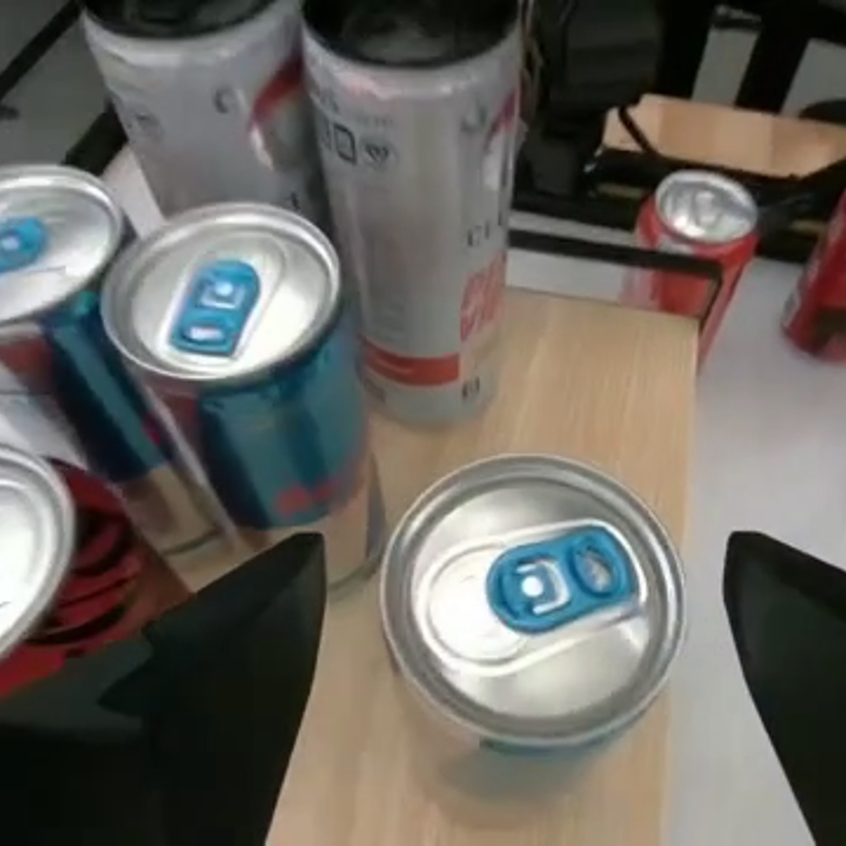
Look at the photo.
Q1. Lining up with the blue-tabbed can at (224, 304) — what's the left/right and up/down move for the gripper? Give it in mm.
A1. 58 millimeters left; 25 millimeters up.

Q2. Tell me how much farther the gripper must advance to line up with the blue-tabbed can at (224, 304). Give it in mm.
A2. 66 millimeters.

